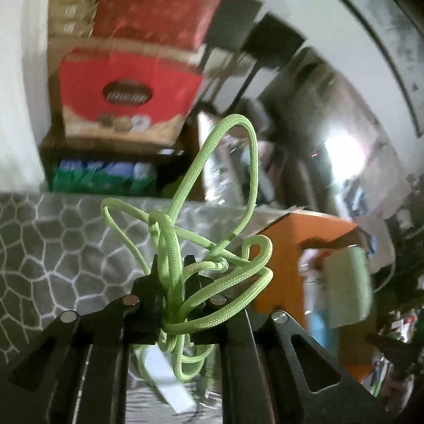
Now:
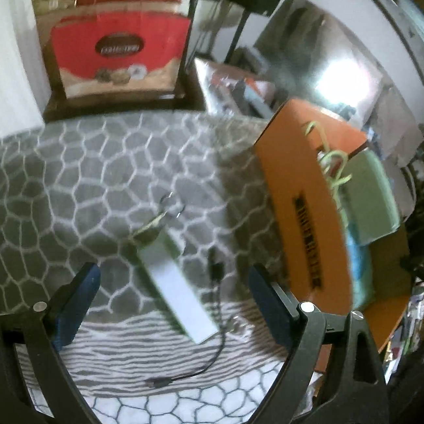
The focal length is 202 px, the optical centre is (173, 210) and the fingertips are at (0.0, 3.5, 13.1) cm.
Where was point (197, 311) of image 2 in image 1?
[178, 388]
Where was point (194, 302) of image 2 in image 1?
[177, 382]
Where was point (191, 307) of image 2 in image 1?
[174, 385]
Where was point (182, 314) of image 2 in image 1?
[166, 391]
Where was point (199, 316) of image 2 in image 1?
[179, 392]
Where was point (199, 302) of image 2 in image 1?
[180, 382]
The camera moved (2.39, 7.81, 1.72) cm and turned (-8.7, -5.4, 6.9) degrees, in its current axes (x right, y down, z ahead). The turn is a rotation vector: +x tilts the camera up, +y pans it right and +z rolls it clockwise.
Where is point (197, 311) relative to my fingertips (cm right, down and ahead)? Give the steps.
In image 1: (178, 388)
Lens distortion: too large to triangulate
Estimated depth ≈ 15.3 cm
Right of the camera ≈ 2.0 cm
Down from the camera ≈ 8.4 cm
Offset = (right, down, depth) − fingertips = (2.0, 8.4, 15.3) − (0.0, 3.5, 13.1) = (2.0, 4.9, 2.2) cm
Between the fingers? no
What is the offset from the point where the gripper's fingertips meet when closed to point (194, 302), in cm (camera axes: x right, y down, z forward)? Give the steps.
In image 1: (177, 382)
Lens distortion: too large to triangulate
Estimated depth ≈ 15.4 cm
Right of the camera ≈ 1.8 cm
Down from the camera ≈ 7.6 cm
Offset = (right, down, depth) − fingertips = (1.8, 7.6, 15.4) − (0.0, 3.5, 13.1) = (1.8, 4.1, 2.3) cm
Between the fingers? no
